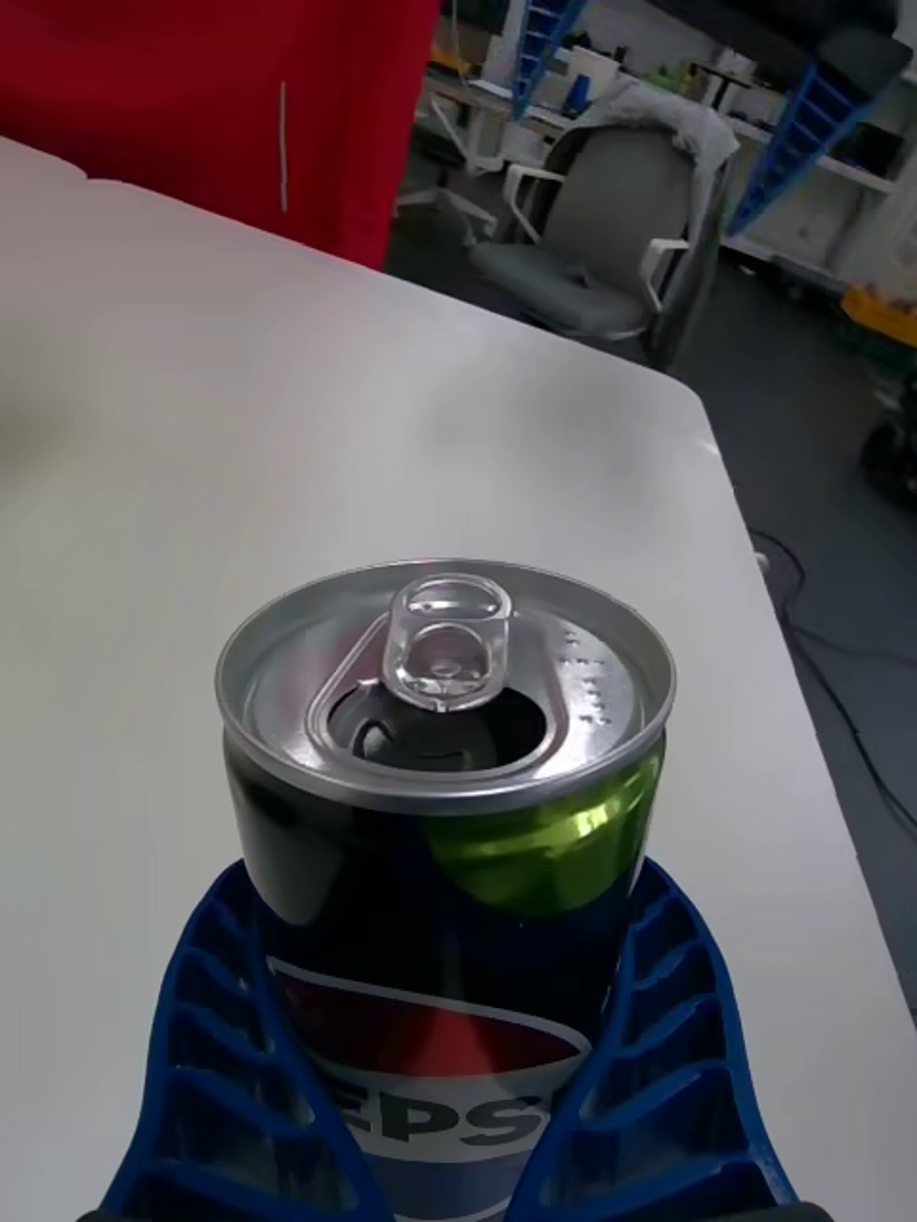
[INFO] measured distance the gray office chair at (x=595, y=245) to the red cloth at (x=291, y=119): 72.1 inches
